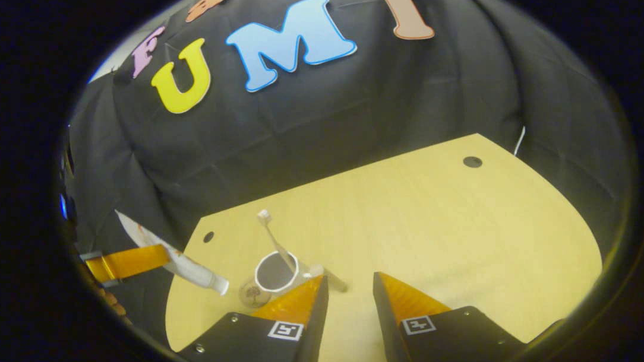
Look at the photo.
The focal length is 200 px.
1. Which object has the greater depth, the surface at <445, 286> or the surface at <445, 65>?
the surface at <445, 65>
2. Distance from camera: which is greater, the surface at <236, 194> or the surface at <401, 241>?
the surface at <236, 194>
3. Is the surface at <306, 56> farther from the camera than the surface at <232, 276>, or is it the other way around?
the surface at <306, 56>
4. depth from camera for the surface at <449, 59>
~38.6 centimeters
